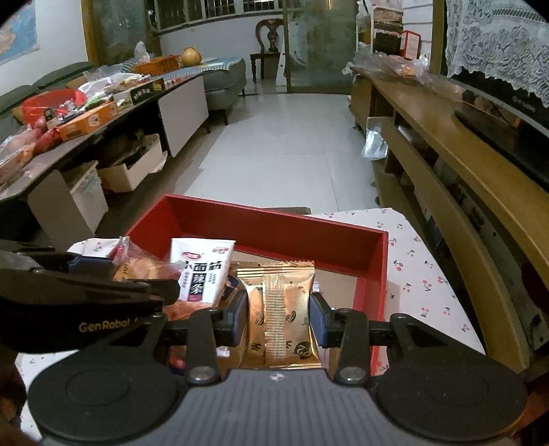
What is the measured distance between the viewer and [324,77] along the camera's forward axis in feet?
6.994

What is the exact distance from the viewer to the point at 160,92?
2.527 ft

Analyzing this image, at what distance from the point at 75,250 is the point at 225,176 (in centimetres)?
78.1

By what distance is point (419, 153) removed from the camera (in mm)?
462

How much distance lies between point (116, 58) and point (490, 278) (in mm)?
3312

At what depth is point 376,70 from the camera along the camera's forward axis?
829 millimetres

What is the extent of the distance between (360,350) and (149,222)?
301 mm

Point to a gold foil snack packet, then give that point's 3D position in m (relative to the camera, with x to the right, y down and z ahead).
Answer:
(280,314), at (0.002, 0.041, 0.137)

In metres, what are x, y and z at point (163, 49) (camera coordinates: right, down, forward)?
(-1.610, -2.704, 2.644)

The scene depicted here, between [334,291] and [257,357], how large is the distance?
172 millimetres

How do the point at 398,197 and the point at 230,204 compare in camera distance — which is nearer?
the point at 230,204

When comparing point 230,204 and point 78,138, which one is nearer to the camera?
point 230,204

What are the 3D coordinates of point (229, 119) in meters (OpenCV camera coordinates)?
(-0.330, -0.838, 1.637)

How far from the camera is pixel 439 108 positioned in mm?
495

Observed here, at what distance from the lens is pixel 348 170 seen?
103.4 centimetres

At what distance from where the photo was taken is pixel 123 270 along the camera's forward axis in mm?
164

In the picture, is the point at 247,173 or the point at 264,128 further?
the point at 264,128

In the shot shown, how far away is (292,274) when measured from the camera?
150 millimetres
